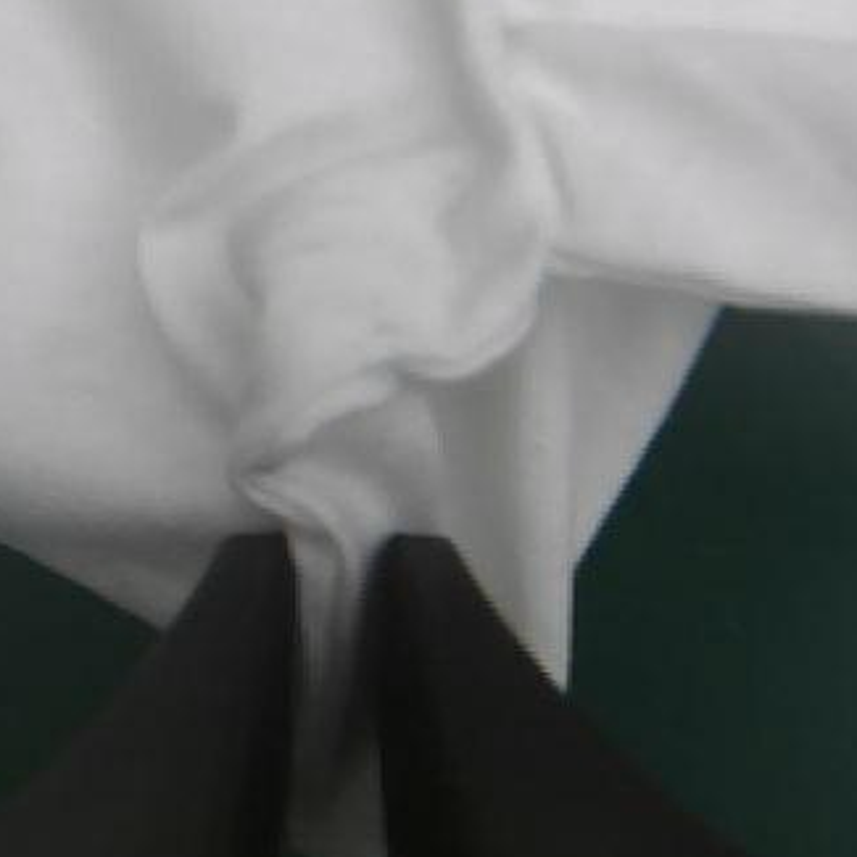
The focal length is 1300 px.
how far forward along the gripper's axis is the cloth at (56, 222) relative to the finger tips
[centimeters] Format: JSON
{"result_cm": 4.0}
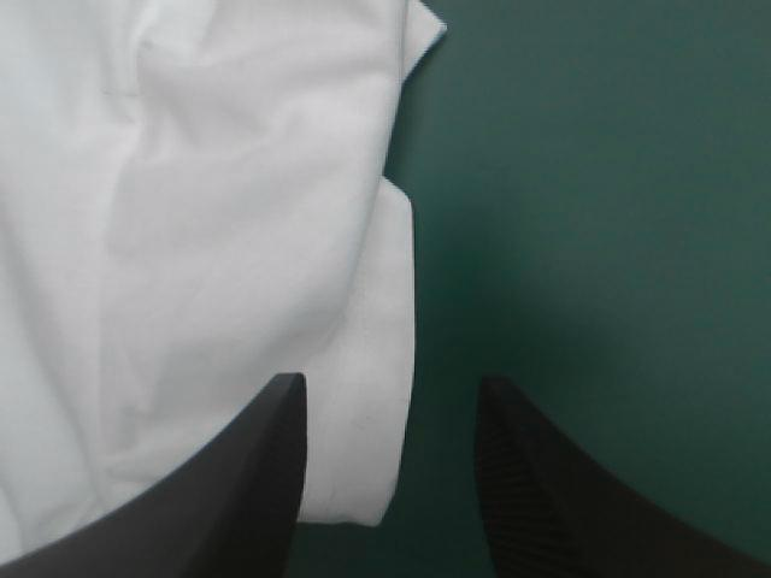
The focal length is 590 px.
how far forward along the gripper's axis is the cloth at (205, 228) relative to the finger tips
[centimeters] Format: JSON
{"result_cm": 6.9}
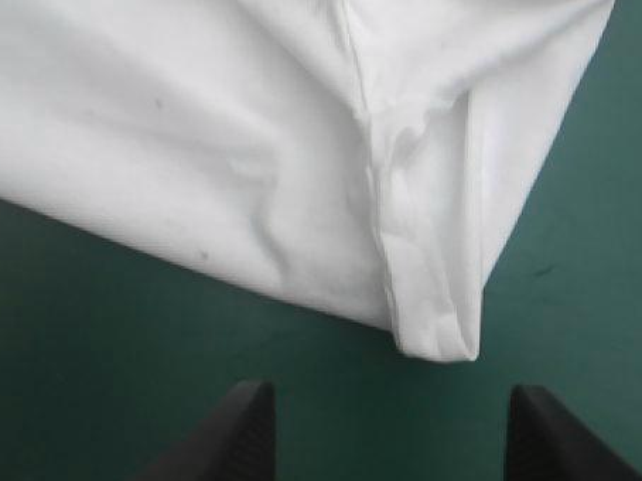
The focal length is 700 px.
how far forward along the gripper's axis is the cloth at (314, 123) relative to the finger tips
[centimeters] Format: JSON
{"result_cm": 13.5}
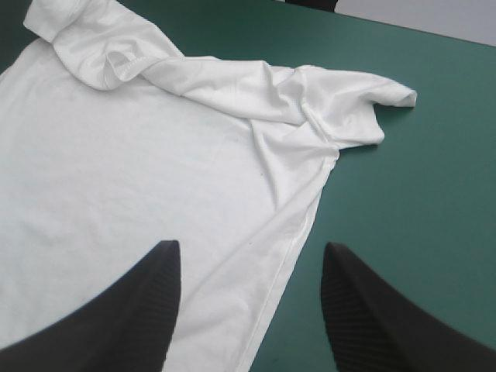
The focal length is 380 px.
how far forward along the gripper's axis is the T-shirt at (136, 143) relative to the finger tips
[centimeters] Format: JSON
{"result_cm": 40.1}
